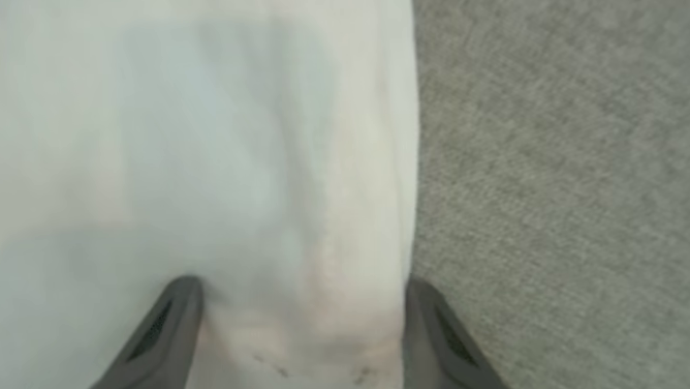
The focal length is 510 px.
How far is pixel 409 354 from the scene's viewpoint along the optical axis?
93 mm

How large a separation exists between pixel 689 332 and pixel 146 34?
11.6cm

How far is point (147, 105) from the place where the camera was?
0.083 m

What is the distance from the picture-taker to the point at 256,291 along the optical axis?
0.088m

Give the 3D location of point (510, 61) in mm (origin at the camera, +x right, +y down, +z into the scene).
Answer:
(27, -22, 90)

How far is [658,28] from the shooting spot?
3.70 inches

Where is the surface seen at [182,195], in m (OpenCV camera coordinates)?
(-0.028, 0.000, 0.086)

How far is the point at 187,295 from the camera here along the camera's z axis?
0.282ft

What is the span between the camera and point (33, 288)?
0.287 ft

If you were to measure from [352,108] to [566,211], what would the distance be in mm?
43

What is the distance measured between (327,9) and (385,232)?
37 millimetres

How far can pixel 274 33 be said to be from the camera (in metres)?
0.082

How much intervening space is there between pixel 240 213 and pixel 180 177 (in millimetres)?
12

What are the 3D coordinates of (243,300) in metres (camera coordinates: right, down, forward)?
(-0.018, 0.019, 0.089)

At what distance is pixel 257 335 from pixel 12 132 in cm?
5.6

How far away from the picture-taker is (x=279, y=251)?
87 mm

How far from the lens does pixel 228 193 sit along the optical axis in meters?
0.086
